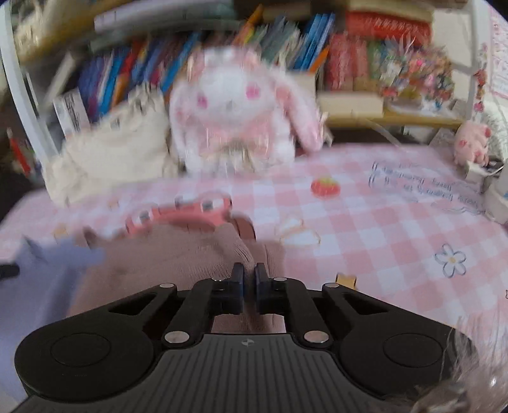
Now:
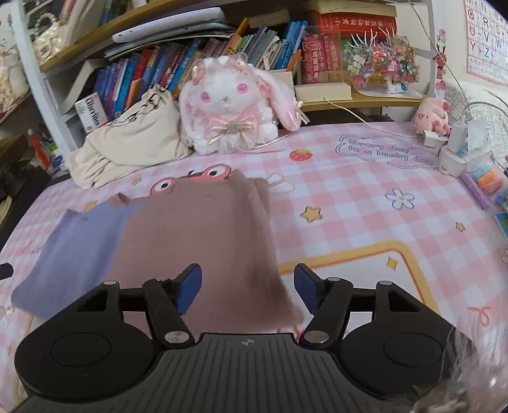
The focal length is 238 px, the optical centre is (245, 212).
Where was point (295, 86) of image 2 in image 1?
[317, 93]
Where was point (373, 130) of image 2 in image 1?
[407, 156]
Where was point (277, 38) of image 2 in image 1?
[297, 32]
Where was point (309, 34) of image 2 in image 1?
[336, 33]
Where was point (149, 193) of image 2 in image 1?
[124, 226]
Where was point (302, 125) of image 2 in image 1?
[325, 143]
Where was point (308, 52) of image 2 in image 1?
[334, 54]
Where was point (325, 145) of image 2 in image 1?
[355, 174]
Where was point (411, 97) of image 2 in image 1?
[446, 118]
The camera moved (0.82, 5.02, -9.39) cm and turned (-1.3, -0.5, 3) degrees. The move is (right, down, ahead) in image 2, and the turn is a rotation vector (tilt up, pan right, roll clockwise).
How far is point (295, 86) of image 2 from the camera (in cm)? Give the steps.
Same point in image 1: (317, 93)
Lens distortion: too large to triangulate
Depth by eye: about 44.5 cm
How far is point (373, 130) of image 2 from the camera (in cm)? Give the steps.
Same point in image 1: (407, 156)
Lens distortion: too large to triangulate
Depth by eye: about 39.8 cm
